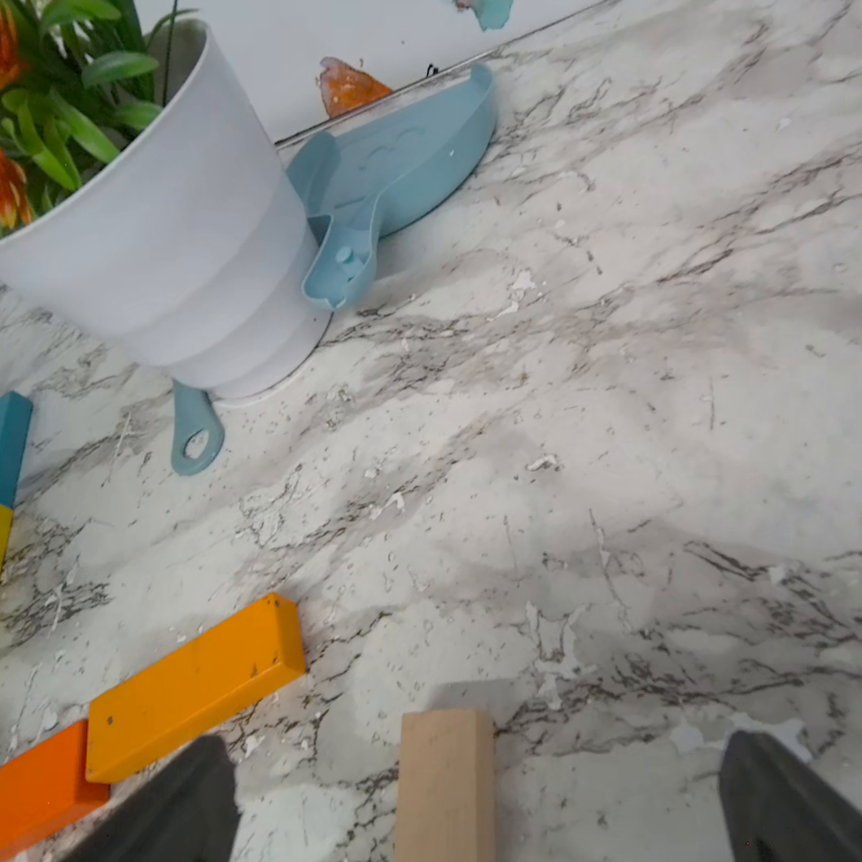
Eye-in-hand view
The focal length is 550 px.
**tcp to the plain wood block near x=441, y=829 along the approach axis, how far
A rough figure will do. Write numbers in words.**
three centimetres

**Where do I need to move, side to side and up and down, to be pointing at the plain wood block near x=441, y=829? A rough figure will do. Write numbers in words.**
left by one centimetre, down by six centimetres

